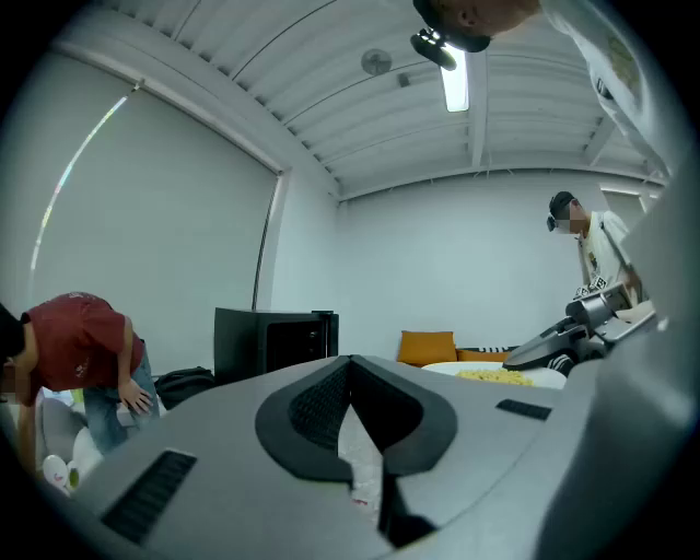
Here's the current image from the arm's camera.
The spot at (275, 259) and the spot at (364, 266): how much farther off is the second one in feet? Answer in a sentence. The spot at (364, 266) sits 2.4 ft further back.
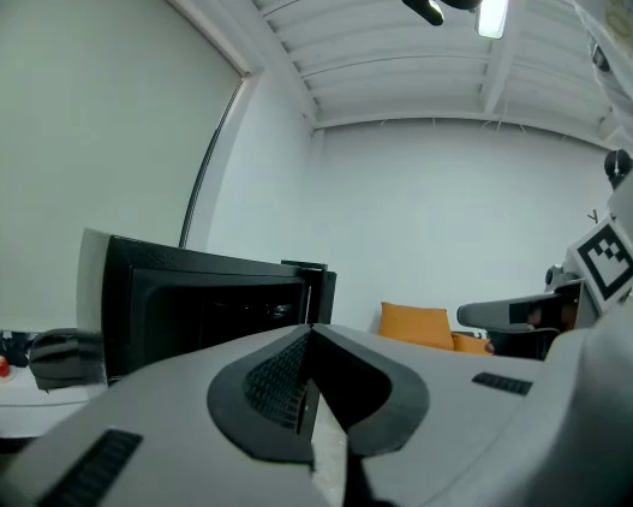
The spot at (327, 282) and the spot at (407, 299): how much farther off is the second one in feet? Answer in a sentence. The spot at (407, 299) sits 3.3 ft further back.
